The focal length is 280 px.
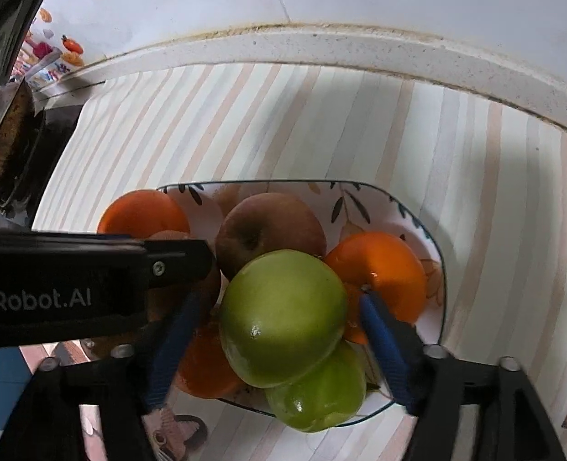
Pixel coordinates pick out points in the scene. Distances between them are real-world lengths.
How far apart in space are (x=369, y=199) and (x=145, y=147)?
26.6cm

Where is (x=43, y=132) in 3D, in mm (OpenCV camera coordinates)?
(-505, -201, 405)

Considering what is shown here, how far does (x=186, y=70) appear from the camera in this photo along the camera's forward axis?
321 mm

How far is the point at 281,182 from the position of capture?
19.4 cm

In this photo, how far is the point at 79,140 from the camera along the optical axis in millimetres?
383

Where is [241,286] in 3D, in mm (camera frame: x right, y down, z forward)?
(-16, 21, 104)

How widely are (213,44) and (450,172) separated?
0.925ft

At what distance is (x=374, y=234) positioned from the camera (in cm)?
14.3

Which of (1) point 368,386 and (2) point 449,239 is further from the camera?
(2) point 449,239

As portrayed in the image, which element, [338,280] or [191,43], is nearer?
[338,280]

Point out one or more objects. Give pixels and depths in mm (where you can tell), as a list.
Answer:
- plate (434, 240)
- striped tabletop (280, 126): 243 mm
- green apple (281, 318): 95 mm

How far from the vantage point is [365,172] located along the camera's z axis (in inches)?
8.07

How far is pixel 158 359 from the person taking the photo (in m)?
0.071

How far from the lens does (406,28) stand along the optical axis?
175 mm

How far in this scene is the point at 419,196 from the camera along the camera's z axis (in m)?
0.187

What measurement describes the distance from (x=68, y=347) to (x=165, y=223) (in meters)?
0.263

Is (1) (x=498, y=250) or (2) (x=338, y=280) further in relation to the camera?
(1) (x=498, y=250)

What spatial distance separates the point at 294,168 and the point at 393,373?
0.180 meters
